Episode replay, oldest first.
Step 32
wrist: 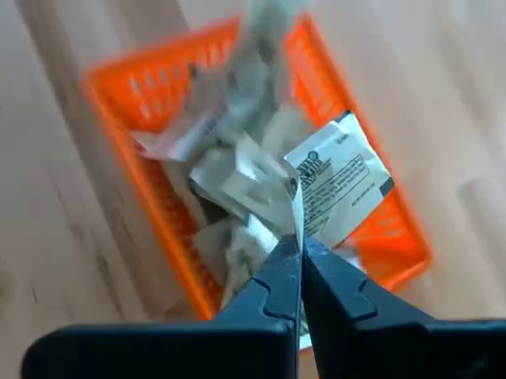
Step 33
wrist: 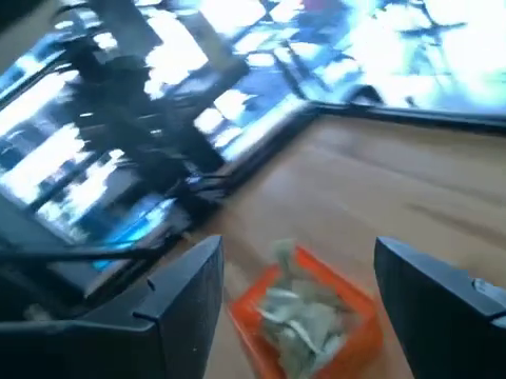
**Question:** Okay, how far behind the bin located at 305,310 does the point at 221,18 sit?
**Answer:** From the camera, the point at 221,18 is more distant than the bin located at 305,310 by 263.7 centimetres.

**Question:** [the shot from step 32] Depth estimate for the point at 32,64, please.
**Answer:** The picture puts the point at 32,64 at a depth of 20.2 centimetres.

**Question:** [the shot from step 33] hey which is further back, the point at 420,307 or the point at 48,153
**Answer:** Comparing how far the point at 420,307 and the point at 48,153 are from the camera, the farther is the point at 48,153.

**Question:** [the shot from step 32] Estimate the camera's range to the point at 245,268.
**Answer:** The picture puts the point at 245,268 at a depth of 16.3 centimetres.

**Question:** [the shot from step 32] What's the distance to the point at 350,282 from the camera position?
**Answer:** From the lens, the point at 350,282 is about 7.3 centimetres away.

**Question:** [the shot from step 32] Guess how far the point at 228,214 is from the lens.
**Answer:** Relative to the camera, the point at 228,214 sits at a depth of 16.7 centimetres.

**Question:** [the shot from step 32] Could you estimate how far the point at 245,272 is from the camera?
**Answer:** Along the camera's viewing axis, the point at 245,272 is 16.4 centimetres out.

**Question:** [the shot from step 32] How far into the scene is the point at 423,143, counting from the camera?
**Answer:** In camera coordinates, the point at 423,143 has a depth of 24.8 centimetres.

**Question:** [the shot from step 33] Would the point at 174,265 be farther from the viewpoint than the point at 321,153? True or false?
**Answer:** False

